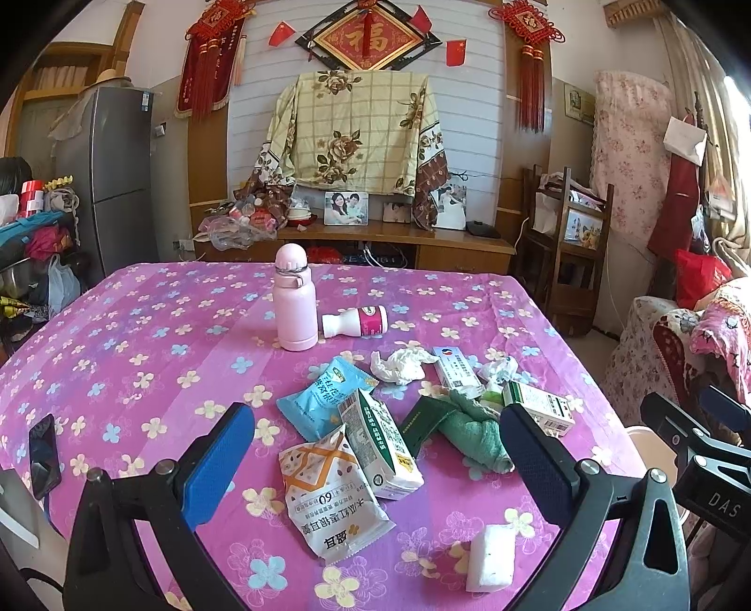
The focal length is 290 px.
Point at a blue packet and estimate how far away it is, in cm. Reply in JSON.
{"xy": [311, 410], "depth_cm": 31.6}
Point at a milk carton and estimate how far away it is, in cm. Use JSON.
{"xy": [392, 473], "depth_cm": 21.8}
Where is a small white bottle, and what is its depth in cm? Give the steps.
Pixel: (358, 321)
Opposite edges: (322, 326), (387, 318)
Apparent size = √((387 - 322)² + (326 - 318)²) = 65 px
Physical size ≈ 10.9 cm
Depth = focal length × physical size / apparent size = 290 × 10.9 / 65 = 48.6 cm
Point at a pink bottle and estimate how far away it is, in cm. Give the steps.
Pixel: (293, 291)
Opposite edges: (273, 299), (315, 295)
Apparent size = √((315 - 273)² + (299 - 295)²) = 42 px
Physical size ≈ 6.5 cm
Depth = focal length × physical size / apparent size = 290 × 6.5 / 42 = 44.9 cm
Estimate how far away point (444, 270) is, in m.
1.506
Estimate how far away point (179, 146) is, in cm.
139.0
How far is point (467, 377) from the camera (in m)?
0.387
